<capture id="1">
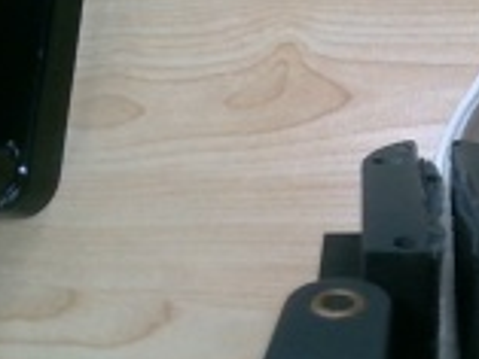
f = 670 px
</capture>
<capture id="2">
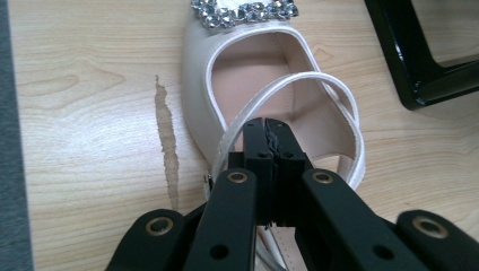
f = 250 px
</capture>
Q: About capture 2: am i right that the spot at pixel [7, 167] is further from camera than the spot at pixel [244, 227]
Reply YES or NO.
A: YES.
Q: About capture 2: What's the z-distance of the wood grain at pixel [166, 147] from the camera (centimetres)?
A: 15.0
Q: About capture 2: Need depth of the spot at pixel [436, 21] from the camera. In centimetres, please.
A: 23.9
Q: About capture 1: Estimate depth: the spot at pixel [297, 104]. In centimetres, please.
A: 18.7
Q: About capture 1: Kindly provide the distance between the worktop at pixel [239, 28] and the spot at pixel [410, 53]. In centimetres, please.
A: 5.5
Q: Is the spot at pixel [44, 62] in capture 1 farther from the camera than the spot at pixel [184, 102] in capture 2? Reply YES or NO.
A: YES.
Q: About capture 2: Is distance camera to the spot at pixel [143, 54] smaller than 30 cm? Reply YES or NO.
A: YES.
